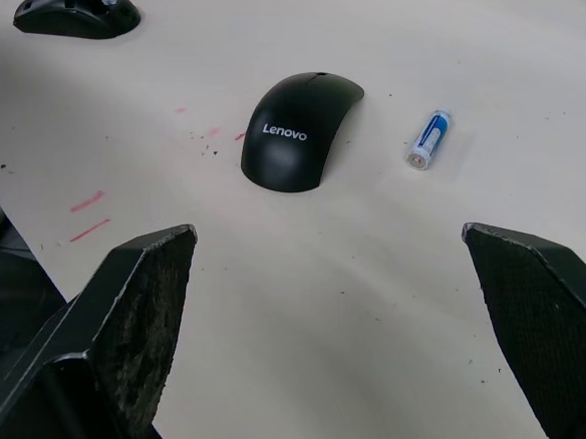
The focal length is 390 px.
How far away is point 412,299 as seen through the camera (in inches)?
6.96

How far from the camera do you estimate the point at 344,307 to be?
17.7 cm

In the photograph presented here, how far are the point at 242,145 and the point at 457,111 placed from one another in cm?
14.3

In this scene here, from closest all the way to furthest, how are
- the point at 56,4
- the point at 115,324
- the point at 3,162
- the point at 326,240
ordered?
the point at 115,324 → the point at 326,240 → the point at 3,162 → the point at 56,4

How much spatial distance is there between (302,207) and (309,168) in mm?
22

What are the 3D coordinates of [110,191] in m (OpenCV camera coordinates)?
(-0.106, -0.016, 0.227)

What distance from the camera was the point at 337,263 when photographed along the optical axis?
0.192m

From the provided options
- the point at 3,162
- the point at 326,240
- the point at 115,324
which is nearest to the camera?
the point at 115,324

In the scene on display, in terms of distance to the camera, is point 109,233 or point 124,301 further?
point 109,233

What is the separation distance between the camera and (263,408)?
0.151 m

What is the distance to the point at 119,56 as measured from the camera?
323 mm

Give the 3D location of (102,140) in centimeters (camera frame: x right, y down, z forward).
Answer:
(-12.5, -5.2, 25.6)

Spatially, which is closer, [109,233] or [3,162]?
[109,233]

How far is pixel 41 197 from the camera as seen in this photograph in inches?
8.91

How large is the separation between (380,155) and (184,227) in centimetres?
16.5

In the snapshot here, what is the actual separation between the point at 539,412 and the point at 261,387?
105 millimetres

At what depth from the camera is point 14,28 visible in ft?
1.192

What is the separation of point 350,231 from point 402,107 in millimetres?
110

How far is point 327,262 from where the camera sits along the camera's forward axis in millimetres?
192

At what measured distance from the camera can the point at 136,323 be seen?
67 mm

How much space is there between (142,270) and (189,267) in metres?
0.028

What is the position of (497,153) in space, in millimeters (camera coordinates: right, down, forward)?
(121, -39, 232)
